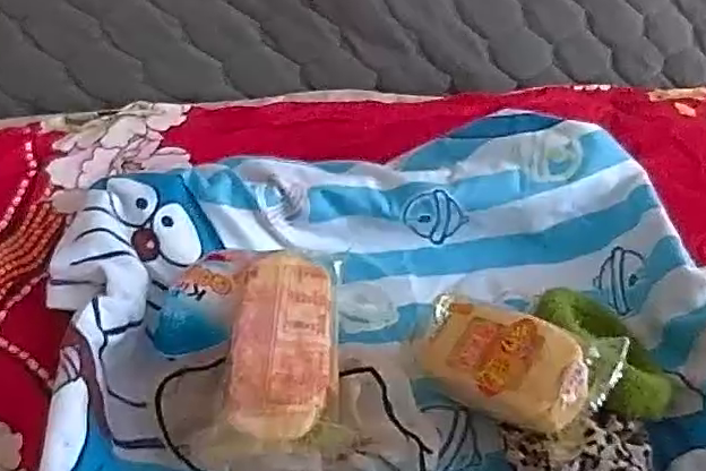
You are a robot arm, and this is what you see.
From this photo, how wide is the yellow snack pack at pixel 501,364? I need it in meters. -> about 0.045m
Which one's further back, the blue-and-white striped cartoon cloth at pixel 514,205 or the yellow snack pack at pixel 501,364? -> the blue-and-white striped cartoon cloth
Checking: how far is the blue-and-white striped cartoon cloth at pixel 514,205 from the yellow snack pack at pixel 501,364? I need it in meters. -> about 0.128m
